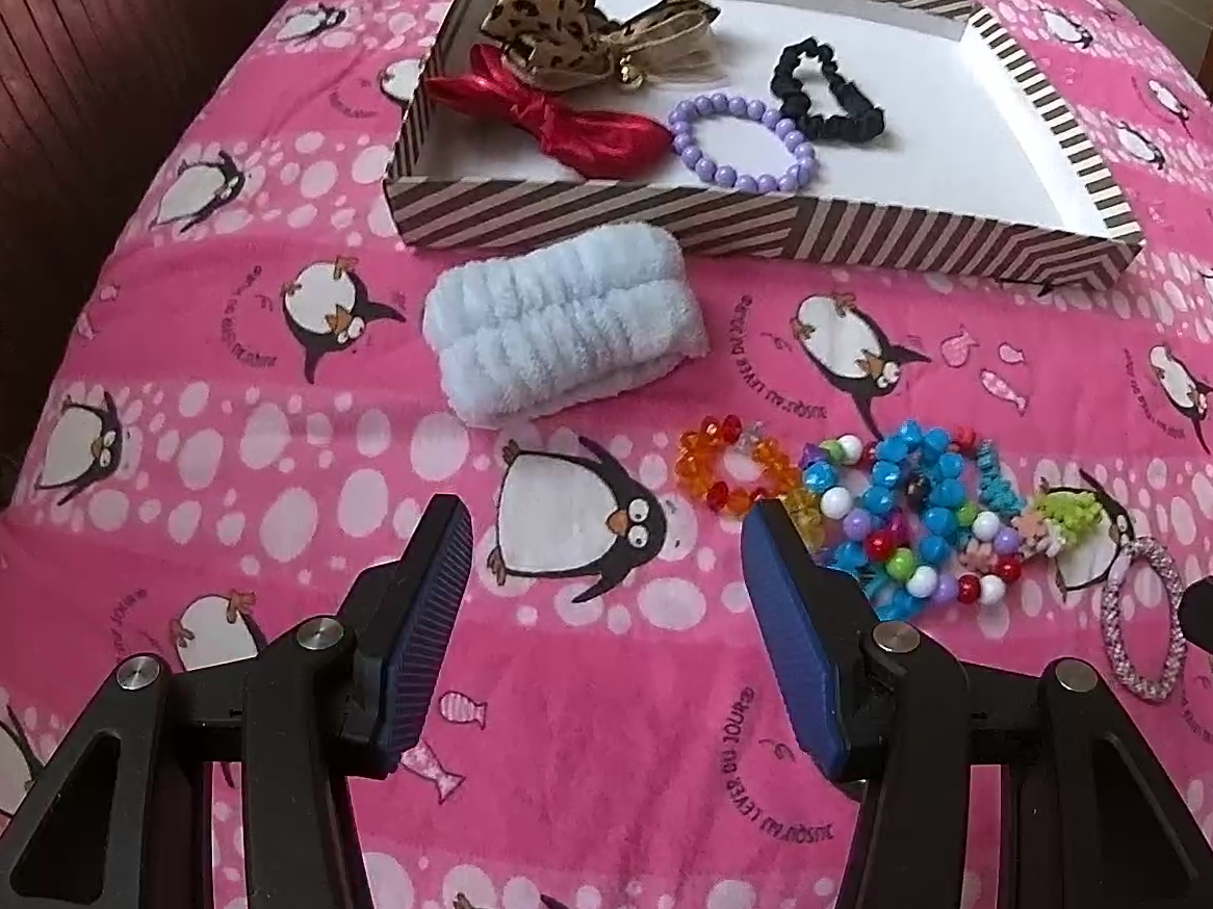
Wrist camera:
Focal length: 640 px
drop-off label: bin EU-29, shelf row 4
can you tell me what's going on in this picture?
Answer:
a gripper is held over a pink penguin-print cloth with a fluffy band, a pile of colourful beaded bracelets and a striped-edge box holding hair accessories and bracelets.
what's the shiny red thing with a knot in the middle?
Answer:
a red bow
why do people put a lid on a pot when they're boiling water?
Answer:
a lid keeps the heat in so the water boils faster.
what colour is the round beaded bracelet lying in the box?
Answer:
it's light purple.
What's the physical length of the folded pale-blue fluffy wristband near (565, 321)? A rough figure will do.
Answer:
0.08 metres
Quick check: width of the folded pale-blue fluffy wristband near (565, 321)? A rough figure will do.
Answer:
0.05 metres
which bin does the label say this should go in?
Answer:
it should go in bin EU-29.
